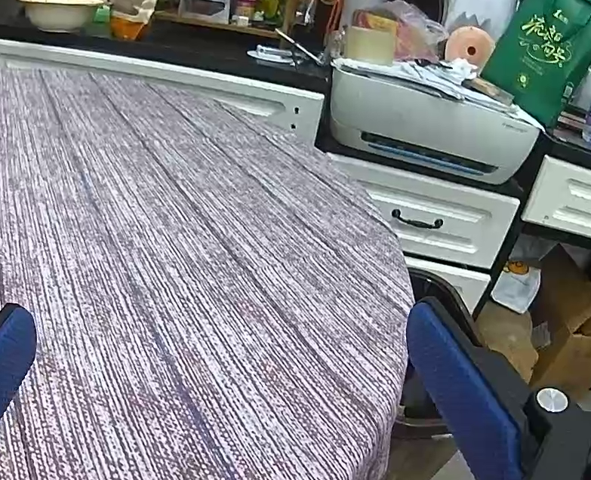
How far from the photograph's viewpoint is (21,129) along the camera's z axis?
17.18 inches

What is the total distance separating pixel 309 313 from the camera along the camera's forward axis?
30.0cm

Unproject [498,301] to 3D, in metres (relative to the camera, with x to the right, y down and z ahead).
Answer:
(0.545, 0.176, 1.155)

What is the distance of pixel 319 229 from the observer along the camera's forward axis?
1.304ft

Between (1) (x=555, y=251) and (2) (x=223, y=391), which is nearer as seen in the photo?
(2) (x=223, y=391)

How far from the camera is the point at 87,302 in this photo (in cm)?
25.5

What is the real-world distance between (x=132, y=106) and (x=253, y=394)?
0.472 metres

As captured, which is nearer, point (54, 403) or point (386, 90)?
point (54, 403)

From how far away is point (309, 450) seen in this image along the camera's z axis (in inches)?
8.24

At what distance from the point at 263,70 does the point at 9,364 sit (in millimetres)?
787

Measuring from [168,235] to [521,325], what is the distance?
3.601ft

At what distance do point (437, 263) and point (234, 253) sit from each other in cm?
71.8

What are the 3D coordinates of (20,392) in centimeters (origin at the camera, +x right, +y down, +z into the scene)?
(-12.8, 7.9, 18.7)

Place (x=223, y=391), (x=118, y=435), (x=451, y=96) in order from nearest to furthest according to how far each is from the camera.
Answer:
(x=118, y=435)
(x=223, y=391)
(x=451, y=96)

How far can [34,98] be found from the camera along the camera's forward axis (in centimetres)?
52.2

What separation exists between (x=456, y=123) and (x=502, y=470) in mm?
784

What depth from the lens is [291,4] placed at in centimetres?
87.4

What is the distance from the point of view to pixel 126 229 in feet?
1.082

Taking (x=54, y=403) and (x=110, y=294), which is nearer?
(x=54, y=403)

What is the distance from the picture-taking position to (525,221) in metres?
0.909

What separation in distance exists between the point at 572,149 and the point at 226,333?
2.795ft

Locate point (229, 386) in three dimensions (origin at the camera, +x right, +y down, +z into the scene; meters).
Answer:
(-0.032, 0.077, 0.233)

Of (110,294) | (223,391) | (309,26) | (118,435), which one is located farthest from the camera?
(309,26)
